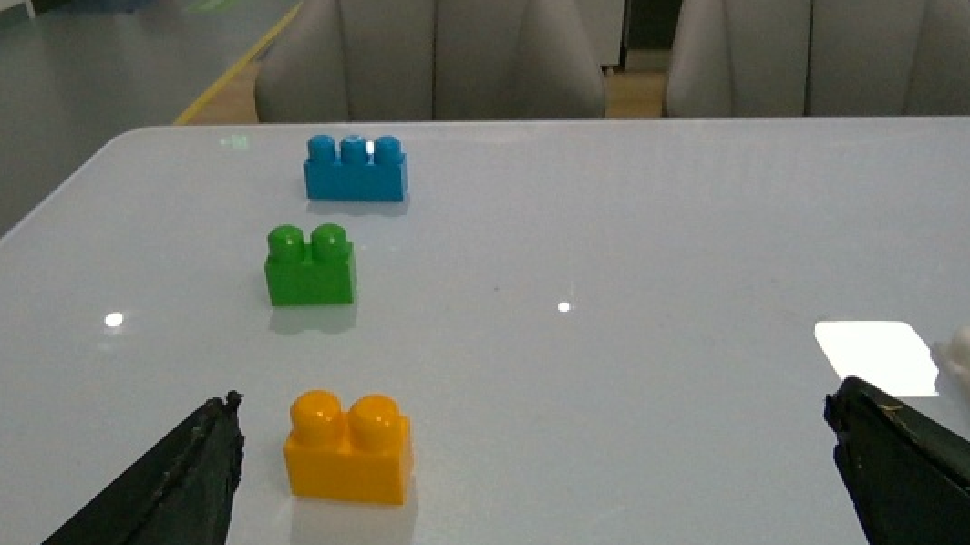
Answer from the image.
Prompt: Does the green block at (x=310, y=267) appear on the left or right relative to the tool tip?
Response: left

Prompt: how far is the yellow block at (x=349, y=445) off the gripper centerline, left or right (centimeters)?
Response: left by 6 cm

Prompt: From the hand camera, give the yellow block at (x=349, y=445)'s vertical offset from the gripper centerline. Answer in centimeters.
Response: down by 22 cm

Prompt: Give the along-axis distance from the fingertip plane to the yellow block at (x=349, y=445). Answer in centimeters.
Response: 20 cm

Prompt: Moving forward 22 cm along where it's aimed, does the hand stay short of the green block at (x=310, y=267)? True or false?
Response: true

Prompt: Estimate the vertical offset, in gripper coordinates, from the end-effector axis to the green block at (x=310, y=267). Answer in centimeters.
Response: down by 22 cm

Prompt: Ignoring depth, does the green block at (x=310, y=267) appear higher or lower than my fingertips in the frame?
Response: higher

